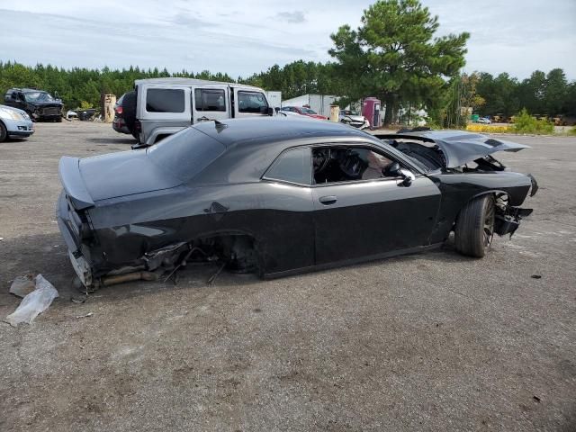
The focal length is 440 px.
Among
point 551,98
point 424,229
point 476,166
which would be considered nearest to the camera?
point 424,229

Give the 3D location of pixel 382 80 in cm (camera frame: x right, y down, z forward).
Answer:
(776, -1107, 3616)

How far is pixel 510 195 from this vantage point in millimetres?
4906

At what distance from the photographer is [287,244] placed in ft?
12.2

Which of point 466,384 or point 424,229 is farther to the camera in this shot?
point 424,229

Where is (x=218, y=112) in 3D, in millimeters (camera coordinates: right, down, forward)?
(-1697, -2530, 10766)

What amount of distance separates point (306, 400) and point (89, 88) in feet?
263

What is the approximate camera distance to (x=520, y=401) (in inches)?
101

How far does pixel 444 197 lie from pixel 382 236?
0.84 meters

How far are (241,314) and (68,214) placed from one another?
1.61 meters

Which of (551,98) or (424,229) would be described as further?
(551,98)

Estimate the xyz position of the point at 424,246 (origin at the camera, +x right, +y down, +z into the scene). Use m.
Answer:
(1.39, 0.31, 4.50)

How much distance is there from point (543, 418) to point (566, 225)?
494 cm

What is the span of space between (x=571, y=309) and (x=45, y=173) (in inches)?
345

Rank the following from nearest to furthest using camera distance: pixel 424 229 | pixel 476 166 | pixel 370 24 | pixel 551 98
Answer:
pixel 424 229 < pixel 476 166 < pixel 370 24 < pixel 551 98

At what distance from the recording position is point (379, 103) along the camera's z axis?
114 feet

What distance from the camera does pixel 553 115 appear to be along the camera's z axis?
78000 mm

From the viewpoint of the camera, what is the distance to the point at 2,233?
486 cm

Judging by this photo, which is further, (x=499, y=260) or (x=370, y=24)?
(x=370, y=24)

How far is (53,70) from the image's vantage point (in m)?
79.3

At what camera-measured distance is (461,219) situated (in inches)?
183

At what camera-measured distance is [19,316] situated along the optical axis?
3137mm

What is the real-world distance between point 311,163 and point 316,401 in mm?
2084
